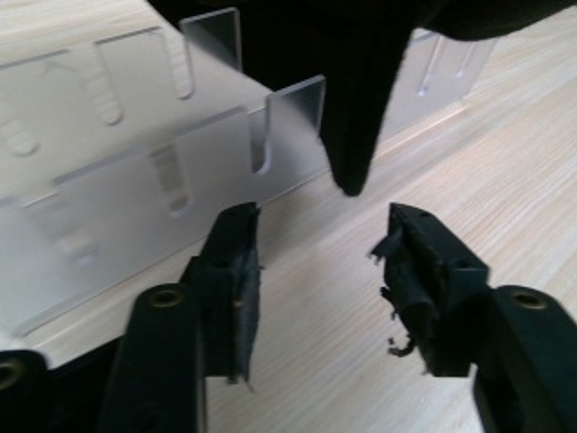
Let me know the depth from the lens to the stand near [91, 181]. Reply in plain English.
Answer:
About 0.117 metres from the camera.
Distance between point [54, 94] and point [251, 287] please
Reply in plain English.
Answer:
About 0.131 metres, straight-line.
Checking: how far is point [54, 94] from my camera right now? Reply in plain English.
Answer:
Roughly 0.160 metres from the viewpoint.
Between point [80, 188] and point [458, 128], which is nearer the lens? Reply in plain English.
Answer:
Point [80, 188] is the nearer one.
